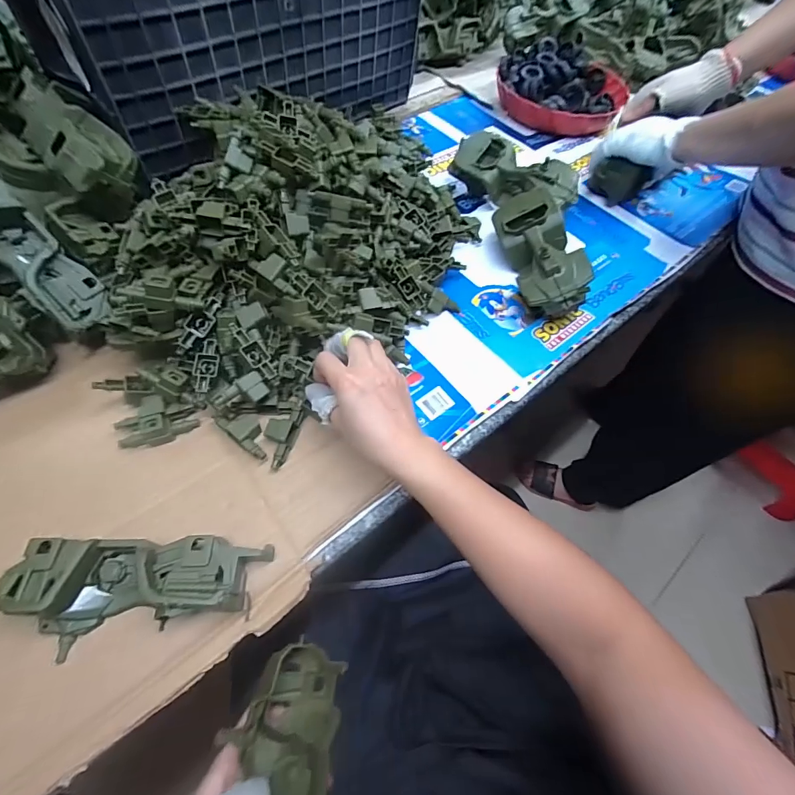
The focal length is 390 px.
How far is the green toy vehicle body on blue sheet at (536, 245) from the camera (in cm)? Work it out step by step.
Edge pixels: (519, 193), (569, 314)
Physical span ~ 16.0 cm
Apparent span = sqrt((569 - 519)**2 + (314 - 193)**2) = 131 px
Distance from the camera = focal length * physical span / apparent span = 390 * 16.0 / 131 = 47.6 cm
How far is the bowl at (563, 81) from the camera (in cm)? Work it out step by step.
Edge pixels: (496, 87), (627, 87)
Physical span ~ 23.9 cm
Apparent span = 627 - 496 = 131 px
Distance from the camera = focal length * physical span / apparent span = 390 * 23.9 / 131 = 71.2 cm
